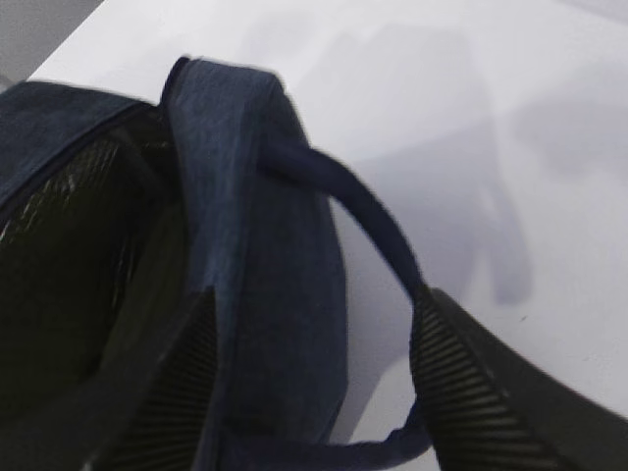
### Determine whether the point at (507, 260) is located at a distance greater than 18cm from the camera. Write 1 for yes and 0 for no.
1

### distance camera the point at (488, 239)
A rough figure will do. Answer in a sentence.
The point at (488, 239) lies at roughly 31cm from the camera.

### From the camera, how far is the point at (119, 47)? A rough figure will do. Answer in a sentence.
The point at (119, 47) is at a depth of 56cm.

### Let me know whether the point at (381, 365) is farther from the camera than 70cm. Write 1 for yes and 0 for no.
0

